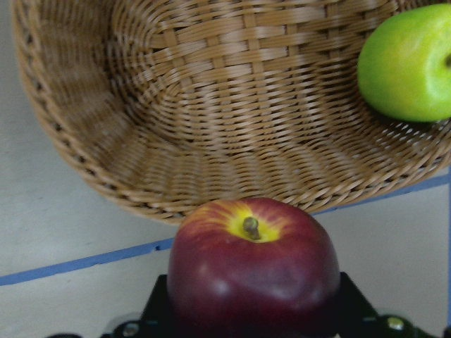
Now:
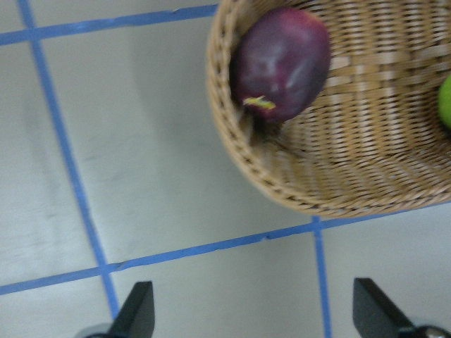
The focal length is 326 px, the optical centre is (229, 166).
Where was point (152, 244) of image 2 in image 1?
[11, 261]
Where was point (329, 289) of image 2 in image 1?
hidden
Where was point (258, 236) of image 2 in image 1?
[147, 246]
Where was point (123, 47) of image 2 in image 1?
out of view
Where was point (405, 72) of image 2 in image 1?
[319, 34]
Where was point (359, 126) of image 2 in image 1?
[261, 107]
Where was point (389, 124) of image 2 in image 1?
[300, 103]
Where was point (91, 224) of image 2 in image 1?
out of view
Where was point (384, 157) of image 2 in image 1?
[295, 145]
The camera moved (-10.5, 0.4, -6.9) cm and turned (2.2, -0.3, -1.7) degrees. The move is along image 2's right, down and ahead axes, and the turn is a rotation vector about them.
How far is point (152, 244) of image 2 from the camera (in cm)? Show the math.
Same point in image 1: (11, 261)
Lens distortion: small
Without the rotation = (11, 261) rotated by (-2.2, 0.3, 1.7) degrees = (8, 268)
Shift in x = 8 - 152 = -144 px
Pixels from centre = 8 - 229 = -221 px
Depth = (focal length * move right - pixels from centre * move ahead) / shift = (326 * (-10.5) - (-221) * (-6.9)) / (-144) = (-3423 - 1524.9) / (-144) = -4947.9 / (-144) = 34.4 cm
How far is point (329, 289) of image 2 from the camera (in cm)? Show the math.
Same point in image 1: hidden, so can't triangulate
Depth by eye: about 38.6 cm
